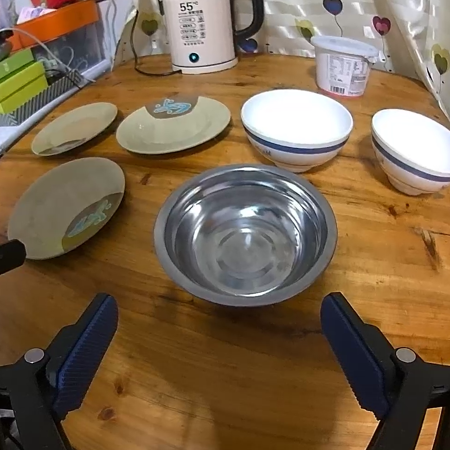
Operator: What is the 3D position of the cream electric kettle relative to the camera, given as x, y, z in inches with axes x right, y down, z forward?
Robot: (-1.4, -15.7, 16.4)
